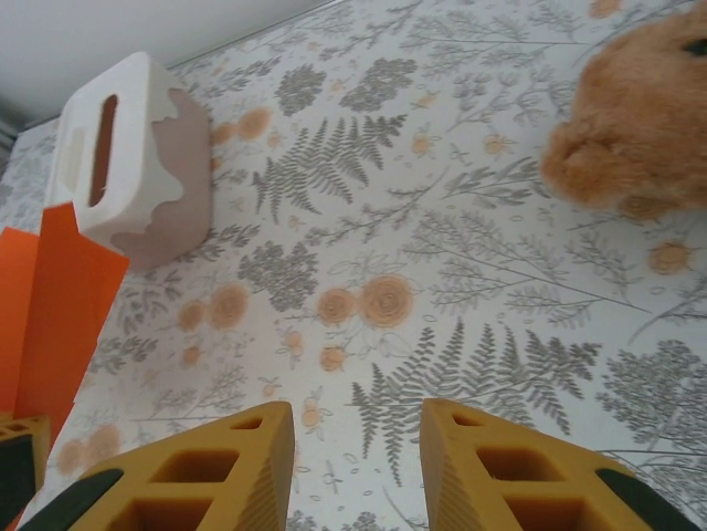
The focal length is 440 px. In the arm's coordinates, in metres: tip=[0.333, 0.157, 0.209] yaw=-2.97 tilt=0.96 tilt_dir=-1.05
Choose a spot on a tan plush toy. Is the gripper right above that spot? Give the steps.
Tan plush toy: at (641, 122)
Spot straight below the gripper: (503, 444)
Error right in the image: about 0.097 m
Error up in the image: about 0.138 m
Image right, in the arm's axes = (cos(yaw), sin(yaw)) = (cos(-2.97), sin(-2.97)) = (-0.985, -0.171)
Image up, in the arm's axes = (-sin(yaw), cos(yaw)) = (0.171, -0.985)
Move = error right * image right + error up * image up = 0.097 * (-0.985, -0.171) + 0.138 * (0.171, -0.985) = (-0.072, -0.153) m
New position = tip + move = (0.333, 0.157) + (-0.072, -0.153) = (0.261, 0.004) m
Length of the move = sqrt((-0.072)^2 + (-0.153)^2) = 0.169 m
Lined up (within 0.02 m)? 0.169 >= 0.02, so no
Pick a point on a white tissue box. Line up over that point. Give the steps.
White tissue box: at (127, 166)
Spot straight below the gripper: (503, 444)
Error right in the image: about -0.258 m
Error up in the image: about 0.217 m
Image right, in the arm's axes = (cos(yaw), sin(yaw)) = (cos(-2.97), sin(-2.97)) = (-0.985, -0.171)
Image up, in the arm's axes = (-sin(yaw), cos(yaw)) = (0.171, -0.985)
Move = error right * image right + error up * image up = -0.258 * (-0.985, -0.171) + 0.217 * (0.171, -0.985) = (0.291, -0.170) m
New position = tip + move = (0.333, 0.157) + (0.291, -0.170) = (0.624, -0.013) m
Length of the move = sqrt(0.291^2 + (-0.170)^2) = 0.337 m
Lined up before the move (within 0.02 m)? 0.337 >= 0.02, so no
